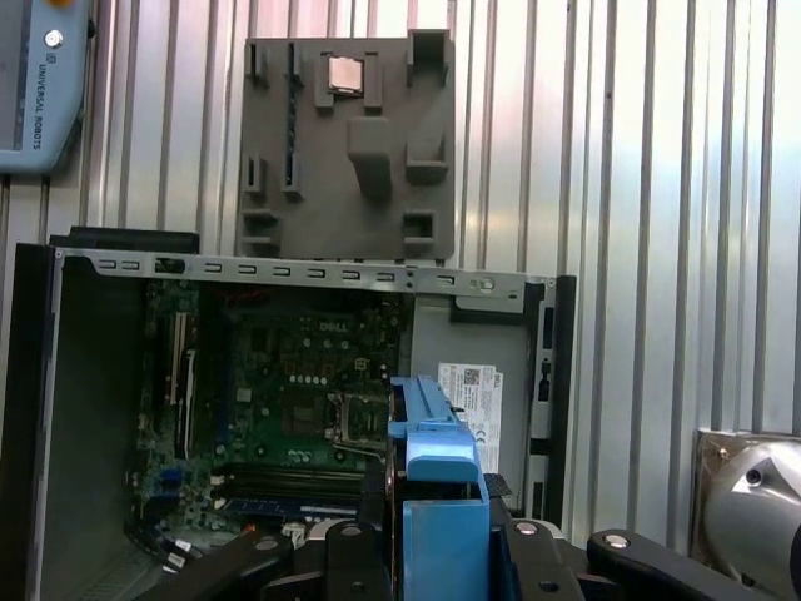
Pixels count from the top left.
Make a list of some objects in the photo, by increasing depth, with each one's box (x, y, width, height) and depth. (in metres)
- open computer case: [0, 229, 576, 371]; 0.467 m
- green motherboard: [131, 280, 280, 257]; 0.468 m
- silver cpu chip: [329, 56, 34, 39]; 0.476 m

